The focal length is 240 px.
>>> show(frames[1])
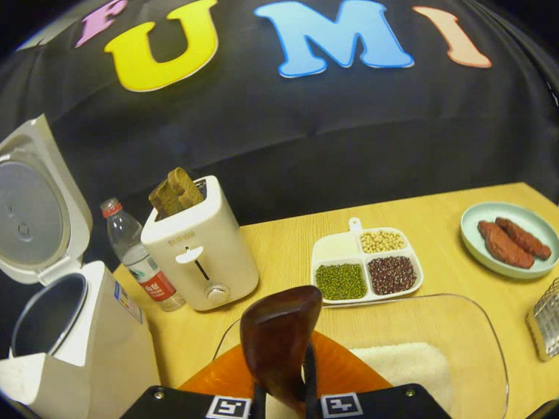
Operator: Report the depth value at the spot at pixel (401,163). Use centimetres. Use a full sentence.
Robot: The distance between the camera and the spot at pixel (401,163) comes out to 51.7 centimeters.
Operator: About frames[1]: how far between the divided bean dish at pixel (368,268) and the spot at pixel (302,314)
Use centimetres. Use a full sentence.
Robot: Going straight from the divided bean dish at pixel (368,268) to the spot at pixel (302,314) covers 26.6 centimeters.
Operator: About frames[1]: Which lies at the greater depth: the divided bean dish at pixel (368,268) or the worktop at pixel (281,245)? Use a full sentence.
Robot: Comparing how far the divided bean dish at pixel (368,268) and the worktop at pixel (281,245) are from the camera, the farther is the worktop.
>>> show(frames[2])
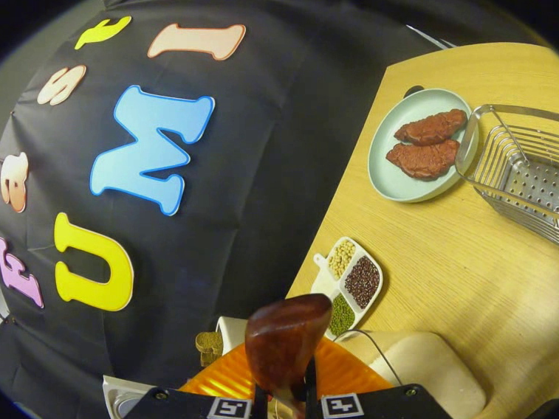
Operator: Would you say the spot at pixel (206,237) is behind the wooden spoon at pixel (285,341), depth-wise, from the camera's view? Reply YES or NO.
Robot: YES
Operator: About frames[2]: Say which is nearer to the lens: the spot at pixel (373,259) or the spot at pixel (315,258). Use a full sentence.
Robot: Of the spot at pixel (315,258) and the spot at pixel (373,259), the one nearer the lens is the spot at pixel (373,259).
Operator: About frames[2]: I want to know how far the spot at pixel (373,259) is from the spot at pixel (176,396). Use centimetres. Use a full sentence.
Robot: Measured in 3D, the distance from the spot at pixel (373,259) to the spot at pixel (176,396) is 33.6 centimeters.
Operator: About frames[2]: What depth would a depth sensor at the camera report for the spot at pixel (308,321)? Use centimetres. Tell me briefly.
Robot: The spot at pixel (308,321) sits 6.9 centimeters from the camera.
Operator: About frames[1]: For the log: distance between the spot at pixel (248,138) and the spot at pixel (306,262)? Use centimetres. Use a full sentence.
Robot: The segment joining the spot at pixel (248,138) and the spot at pixel (306,262) has a length of 33.1 centimeters.
